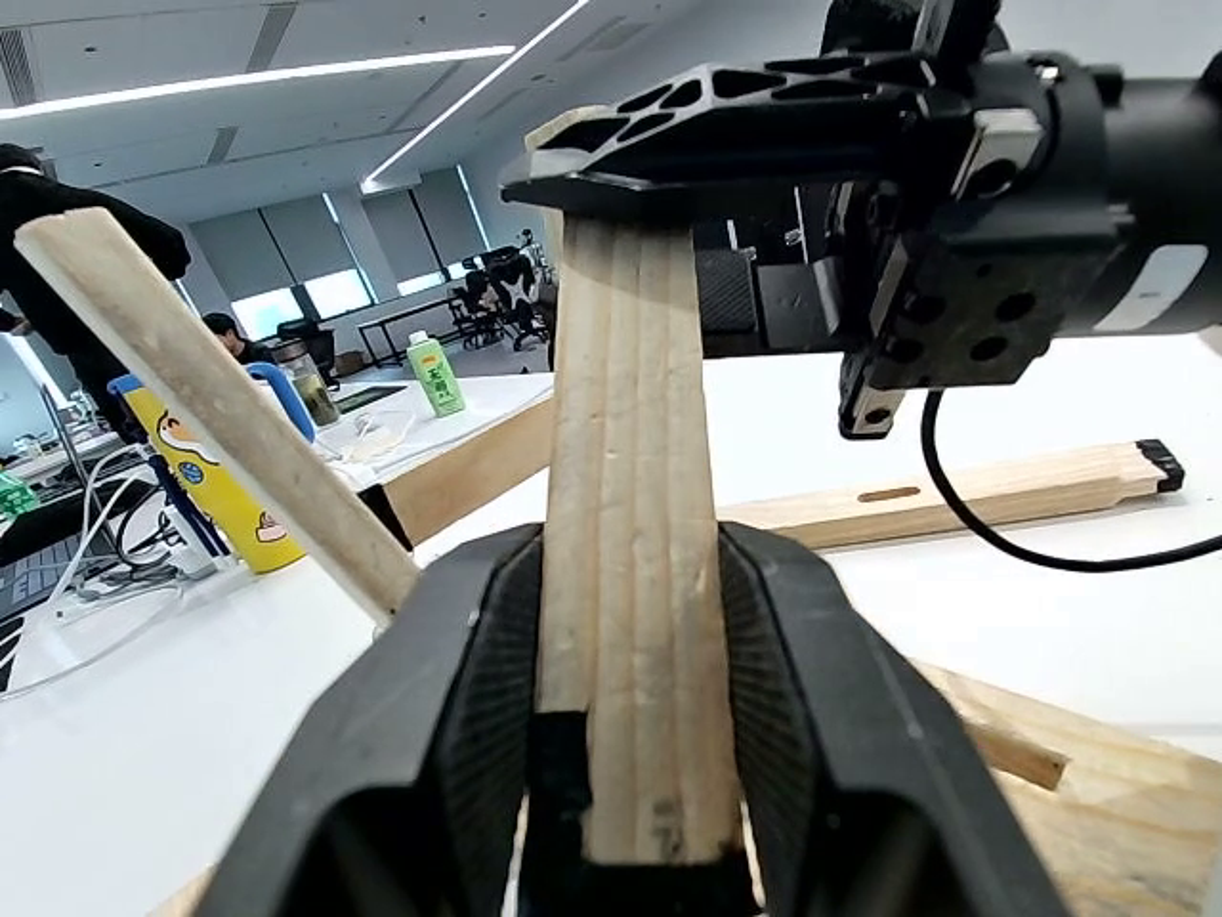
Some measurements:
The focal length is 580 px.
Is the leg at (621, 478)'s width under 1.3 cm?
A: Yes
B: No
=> B
